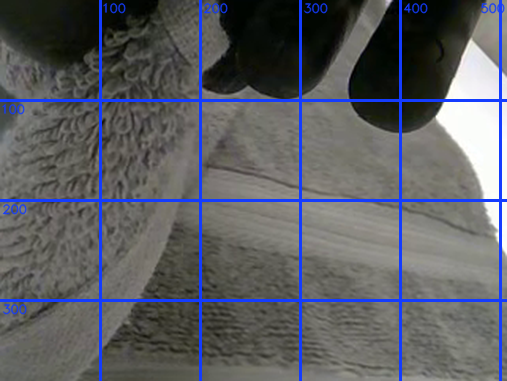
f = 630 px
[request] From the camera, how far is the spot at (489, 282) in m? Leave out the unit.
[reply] 0.320
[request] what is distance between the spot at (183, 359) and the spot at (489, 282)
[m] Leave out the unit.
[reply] 0.188
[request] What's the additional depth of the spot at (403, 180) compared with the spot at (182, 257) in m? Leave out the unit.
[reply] 0.118
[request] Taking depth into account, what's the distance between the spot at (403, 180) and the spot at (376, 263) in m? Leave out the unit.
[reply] 0.071
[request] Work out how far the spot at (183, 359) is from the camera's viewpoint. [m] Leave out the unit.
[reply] 0.190
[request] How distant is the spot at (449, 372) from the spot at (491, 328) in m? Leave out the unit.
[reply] 0.047
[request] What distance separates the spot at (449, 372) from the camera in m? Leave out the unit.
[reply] 0.260
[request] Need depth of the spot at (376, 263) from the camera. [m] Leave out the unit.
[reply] 0.278
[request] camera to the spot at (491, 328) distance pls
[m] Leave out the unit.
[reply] 0.295
